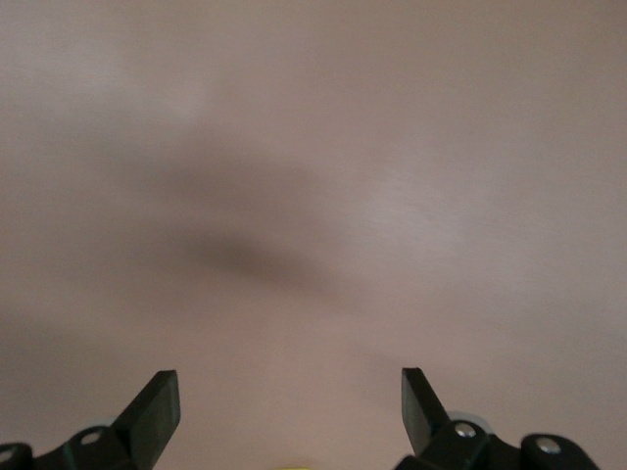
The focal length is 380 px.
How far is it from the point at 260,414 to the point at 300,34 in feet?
0.99

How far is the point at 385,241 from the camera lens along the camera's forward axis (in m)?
0.30

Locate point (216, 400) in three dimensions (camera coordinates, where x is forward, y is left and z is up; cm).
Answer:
(31.2, 8.2, -13.6)

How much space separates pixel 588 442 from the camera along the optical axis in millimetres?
320

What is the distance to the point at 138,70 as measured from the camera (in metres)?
0.28

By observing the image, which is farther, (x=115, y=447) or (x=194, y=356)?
(x=194, y=356)

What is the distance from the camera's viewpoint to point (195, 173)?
0.957 ft

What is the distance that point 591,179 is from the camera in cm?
29.4

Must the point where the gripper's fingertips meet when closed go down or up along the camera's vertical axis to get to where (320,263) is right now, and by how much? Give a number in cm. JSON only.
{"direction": "up", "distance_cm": 3.8}

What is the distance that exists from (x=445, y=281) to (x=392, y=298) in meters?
0.04

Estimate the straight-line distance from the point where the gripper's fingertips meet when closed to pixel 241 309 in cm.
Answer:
14.8

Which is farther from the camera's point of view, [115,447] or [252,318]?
[252,318]

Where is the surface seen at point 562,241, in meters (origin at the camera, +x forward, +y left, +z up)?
(0.300, -0.198, -0.004)

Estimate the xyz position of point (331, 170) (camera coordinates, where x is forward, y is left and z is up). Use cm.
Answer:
(29.2, -1.2, 5.1)

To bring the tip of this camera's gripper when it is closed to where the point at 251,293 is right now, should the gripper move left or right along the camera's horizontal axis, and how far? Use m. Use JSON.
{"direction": "left", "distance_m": 0.040}

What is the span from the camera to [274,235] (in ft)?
0.98

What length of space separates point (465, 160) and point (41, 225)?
336mm

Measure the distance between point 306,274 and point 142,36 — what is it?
0.22 meters

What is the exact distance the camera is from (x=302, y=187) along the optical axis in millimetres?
294

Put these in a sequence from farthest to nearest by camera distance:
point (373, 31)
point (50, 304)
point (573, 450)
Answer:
point (50, 304), point (373, 31), point (573, 450)

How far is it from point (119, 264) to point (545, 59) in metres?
0.36

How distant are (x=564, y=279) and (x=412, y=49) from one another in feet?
0.72

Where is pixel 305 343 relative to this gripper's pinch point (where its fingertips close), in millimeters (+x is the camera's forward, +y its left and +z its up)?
(144, -2, -27)

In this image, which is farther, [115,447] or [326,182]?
[326,182]

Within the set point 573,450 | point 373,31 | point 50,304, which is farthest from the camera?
point 50,304

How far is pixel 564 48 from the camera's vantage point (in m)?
0.28

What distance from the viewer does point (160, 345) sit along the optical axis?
307 mm
